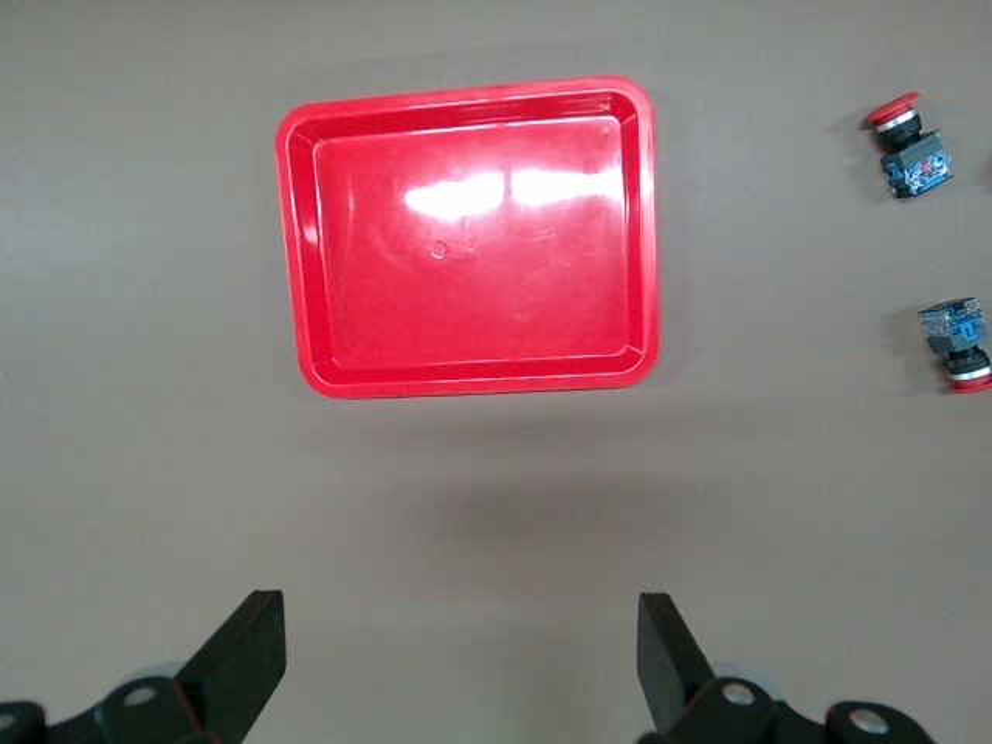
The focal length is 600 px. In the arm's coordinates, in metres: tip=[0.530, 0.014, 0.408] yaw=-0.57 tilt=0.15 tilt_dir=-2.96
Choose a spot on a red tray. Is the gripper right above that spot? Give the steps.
Red tray: at (473, 234)
Going straight down, the gripper lands at: (536, 363)
Error right in the picture ≈ -0.058 m
Error up in the picture ≈ 0.118 m
Picture right, in the arm's axes = (cos(yaw), sin(yaw)) = (cos(-0.57), sin(-0.57)) = (0.842, -0.540)
Picture up, in the arm's axes = (-sin(yaw), cos(yaw)) = (0.540, 0.842)
Move = error right × picture right + error up × picture up = -0.058 × (0.842, -0.540) + 0.118 × (0.540, 0.842) = (0.015, 0.131) m
Target = tip + move = (0.530, 0.014) + (0.015, 0.131) = (0.545, 0.145) m
Length of the move = √(0.015² + 0.131²) = 0.132 m
Lined up (within 0.02 m)? 0.132 ≥ 0.02, so no
